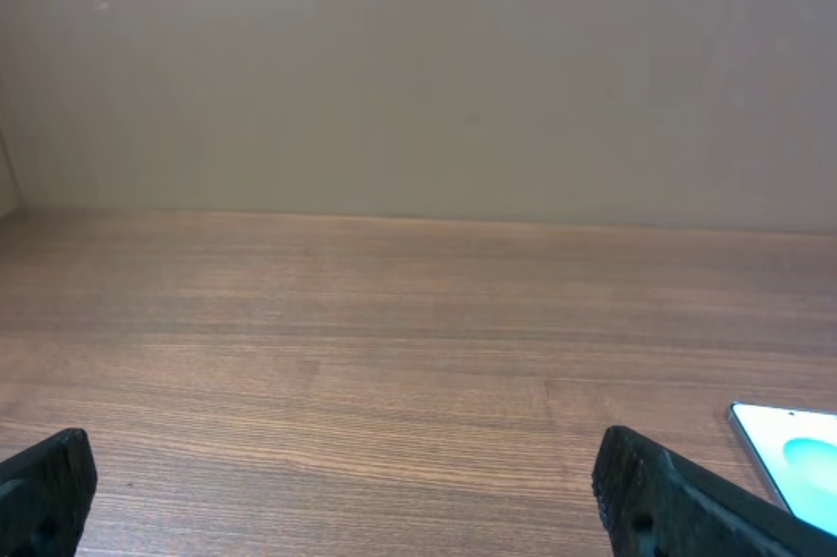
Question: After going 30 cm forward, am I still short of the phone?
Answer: nope

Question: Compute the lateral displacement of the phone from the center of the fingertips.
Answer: right by 27 cm

